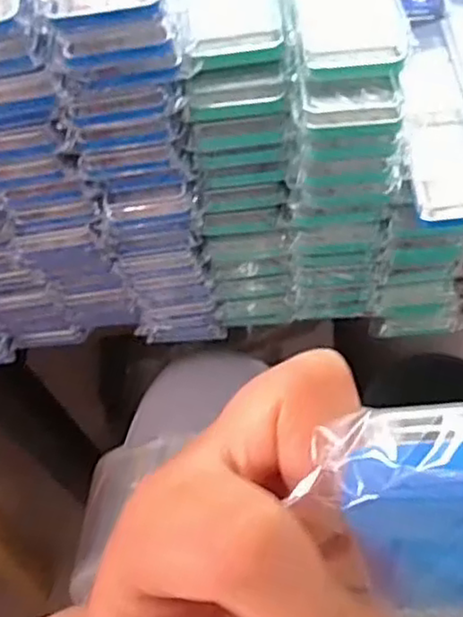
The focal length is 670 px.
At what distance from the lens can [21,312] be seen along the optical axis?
543 millimetres

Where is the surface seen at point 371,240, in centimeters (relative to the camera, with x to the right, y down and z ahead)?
(9.3, -4.6, 43.8)

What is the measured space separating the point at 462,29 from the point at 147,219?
0.874ft

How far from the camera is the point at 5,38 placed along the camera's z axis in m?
0.322

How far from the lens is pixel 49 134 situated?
0.379 m

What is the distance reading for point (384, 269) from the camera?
1.551ft

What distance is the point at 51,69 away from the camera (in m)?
0.334

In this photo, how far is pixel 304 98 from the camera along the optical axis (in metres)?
0.349

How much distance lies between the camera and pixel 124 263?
47.8 centimetres

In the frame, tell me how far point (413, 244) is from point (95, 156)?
8.54 inches

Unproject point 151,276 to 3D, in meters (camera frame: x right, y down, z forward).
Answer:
(-0.055, -0.025, 0.492)

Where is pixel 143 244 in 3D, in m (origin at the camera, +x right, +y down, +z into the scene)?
(-0.058, -0.045, 0.466)

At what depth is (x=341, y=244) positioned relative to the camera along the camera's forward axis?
44.4 centimetres

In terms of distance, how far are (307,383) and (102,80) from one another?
0.853ft

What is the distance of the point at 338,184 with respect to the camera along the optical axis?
1.319ft

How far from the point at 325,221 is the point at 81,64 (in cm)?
18.0
